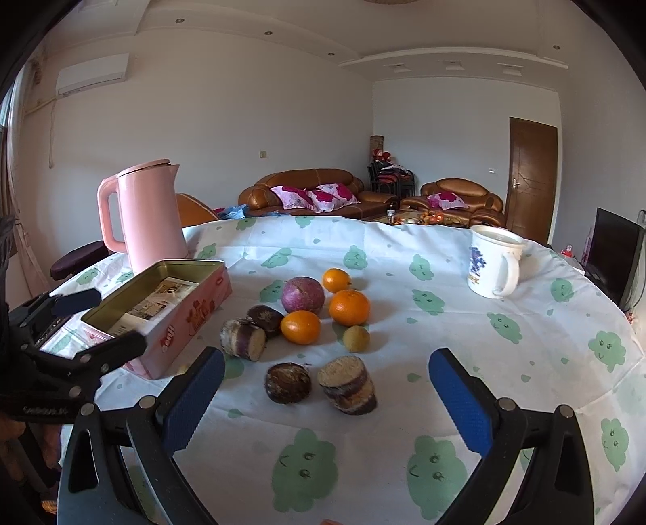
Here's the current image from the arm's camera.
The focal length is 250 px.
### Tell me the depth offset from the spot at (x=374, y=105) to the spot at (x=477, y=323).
-3.64 m

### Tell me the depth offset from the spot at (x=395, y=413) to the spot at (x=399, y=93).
3.33 m

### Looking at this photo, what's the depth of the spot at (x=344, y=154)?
3.77 m

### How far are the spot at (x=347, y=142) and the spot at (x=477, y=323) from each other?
4.21 m

